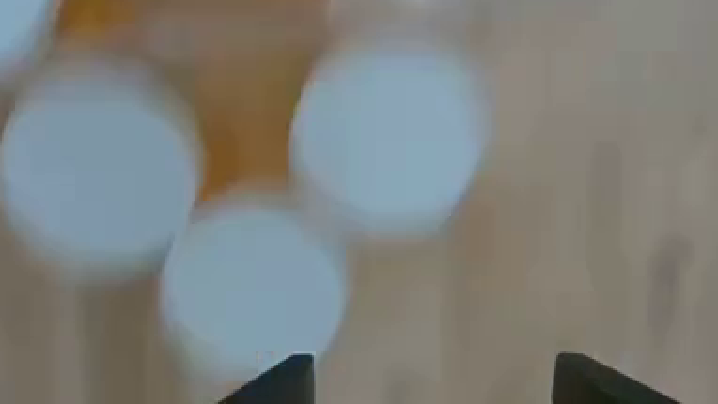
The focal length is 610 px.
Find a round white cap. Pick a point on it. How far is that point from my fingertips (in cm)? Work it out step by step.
Where the fingertips would meet: at (436, 375), depth ≈ 10.9 cm
Round white cap: at (390, 124), depth ≈ 14.3 cm
Ahead = object depth - fingertip depth = 14.3 - 10.9 = 3.4 cm
Right of the fingertips ≈ -0.8 cm
Down from the fingertips ≈ -5.3 cm
Total distance = sqrt(ahead^2 + right^2 + down^2) = sqrt(3.4^2 + (-0.8)^2 + (-5.3)^2) = 6.3 cm
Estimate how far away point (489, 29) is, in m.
0.20
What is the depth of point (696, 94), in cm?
21.4
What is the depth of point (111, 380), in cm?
21.7
